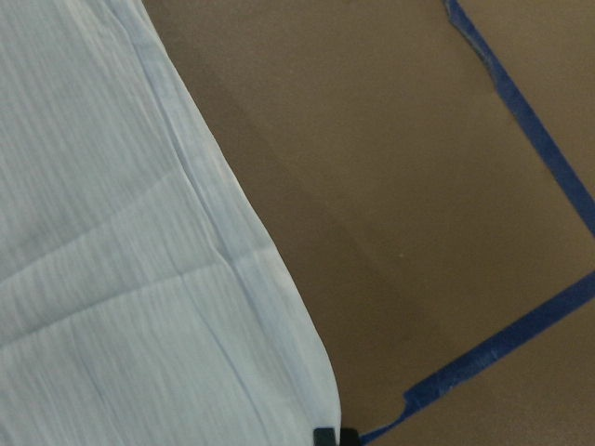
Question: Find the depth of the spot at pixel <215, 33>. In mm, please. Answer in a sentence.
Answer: The depth is 211 mm.

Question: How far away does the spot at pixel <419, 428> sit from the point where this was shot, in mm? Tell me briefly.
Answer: Close to 184 mm.

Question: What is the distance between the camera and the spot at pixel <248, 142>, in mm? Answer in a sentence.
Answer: I'd estimate 203 mm.

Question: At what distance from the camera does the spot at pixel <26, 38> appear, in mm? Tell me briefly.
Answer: Around 207 mm.

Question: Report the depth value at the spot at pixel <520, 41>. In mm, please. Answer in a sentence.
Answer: That's 211 mm.

